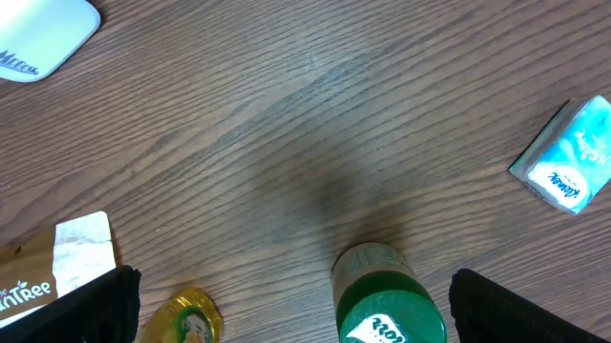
**how far left-right is the green-lidded jar near <387, 300> relative to the hand
Give it in inches. Use a full sentence.**
The TCP must translate sideways to align with the green-lidded jar near <387, 300>, by 1.9 inches to the right.

**how far left-right is the white scanner near <44, 33> relative to the hand
Give it in inches. Use a full sentence.**
The TCP must translate sideways to align with the white scanner near <44, 33>, by 7.5 inches to the left.

**how far left-right is the blue tissue pack near <568, 167> relative to the hand
Give it in inches. Use a full sentence.**
The TCP must translate sideways to align with the blue tissue pack near <568, 167>, by 7.6 inches to the right.

**how far left-right is the small yellow bottle near <182, 321> relative to the hand
Give it in inches. Use a full sentence.**
The TCP must translate sideways to align with the small yellow bottle near <182, 321>, by 3.6 inches to the left.

